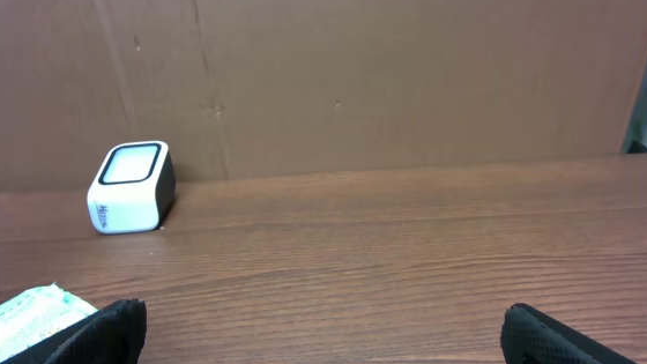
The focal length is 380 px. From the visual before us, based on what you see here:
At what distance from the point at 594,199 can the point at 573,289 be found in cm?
21.3

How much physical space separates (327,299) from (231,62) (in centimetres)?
38.6

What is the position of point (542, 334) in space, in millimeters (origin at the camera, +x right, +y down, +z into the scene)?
(46, 32, 78)

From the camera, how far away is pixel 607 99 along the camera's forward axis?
1.939ft

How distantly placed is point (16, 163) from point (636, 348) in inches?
34.25

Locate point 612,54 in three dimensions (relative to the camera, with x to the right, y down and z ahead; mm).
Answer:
(438, -192, 560)

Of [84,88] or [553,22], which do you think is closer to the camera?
[553,22]

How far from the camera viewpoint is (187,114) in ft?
1.974

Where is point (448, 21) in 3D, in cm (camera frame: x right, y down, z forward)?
(18.1, -23.3, 54.0)

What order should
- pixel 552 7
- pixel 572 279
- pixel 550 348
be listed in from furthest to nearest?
pixel 552 7, pixel 572 279, pixel 550 348

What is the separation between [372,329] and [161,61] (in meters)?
0.487

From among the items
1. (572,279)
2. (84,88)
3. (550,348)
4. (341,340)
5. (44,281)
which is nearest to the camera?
(550,348)

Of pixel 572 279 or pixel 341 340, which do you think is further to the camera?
pixel 572 279

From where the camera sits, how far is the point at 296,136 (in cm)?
61.7

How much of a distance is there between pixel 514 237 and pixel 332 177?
0.290m

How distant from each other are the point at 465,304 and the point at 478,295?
20 mm

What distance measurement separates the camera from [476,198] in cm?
52.1

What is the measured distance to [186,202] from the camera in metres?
0.572

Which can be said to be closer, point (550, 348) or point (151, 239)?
point (550, 348)

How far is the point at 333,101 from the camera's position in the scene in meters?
0.591

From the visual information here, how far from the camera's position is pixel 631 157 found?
2.008 ft

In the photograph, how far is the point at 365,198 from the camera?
0.548 m

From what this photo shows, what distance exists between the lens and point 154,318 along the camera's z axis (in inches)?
13.91
